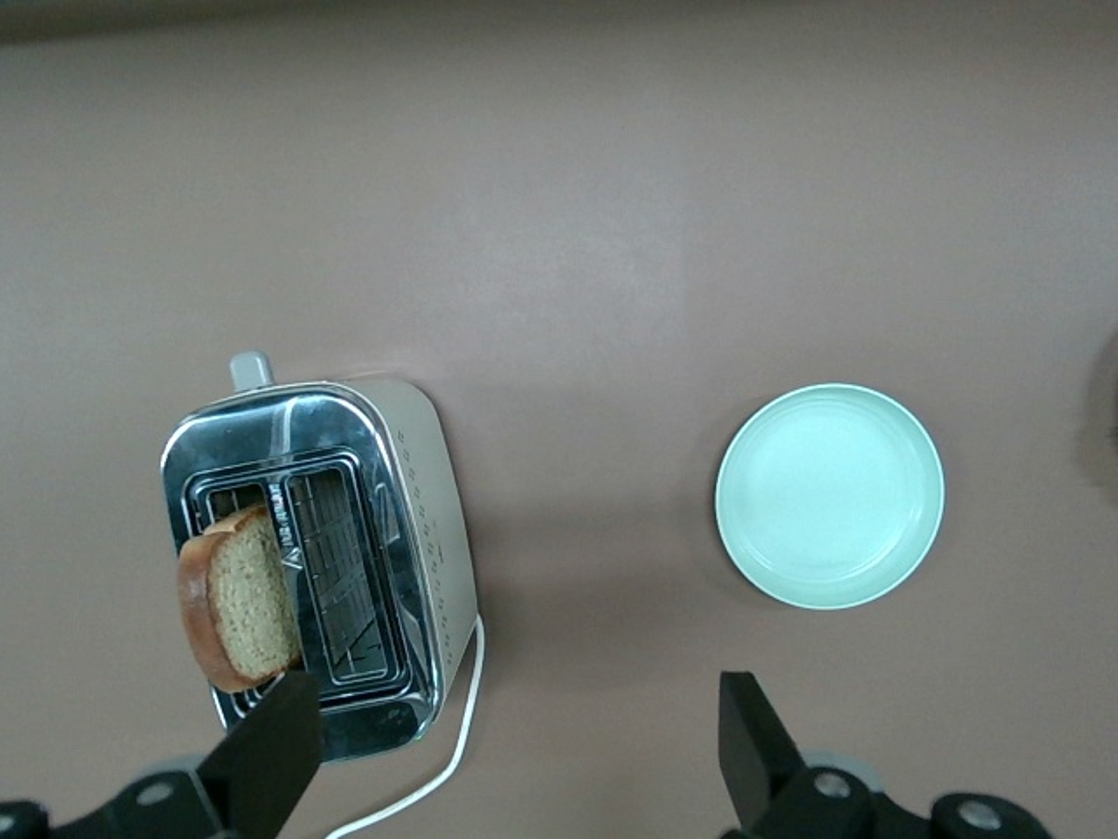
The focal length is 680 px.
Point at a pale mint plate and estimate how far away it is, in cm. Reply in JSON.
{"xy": [828, 493], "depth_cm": 60.1}
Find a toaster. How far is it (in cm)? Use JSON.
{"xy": [343, 458], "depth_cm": 42.4}
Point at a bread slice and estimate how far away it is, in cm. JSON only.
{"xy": [238, 619], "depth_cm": 40.7}
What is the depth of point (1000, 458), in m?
0.602
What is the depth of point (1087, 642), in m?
0.617
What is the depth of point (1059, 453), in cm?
60.1
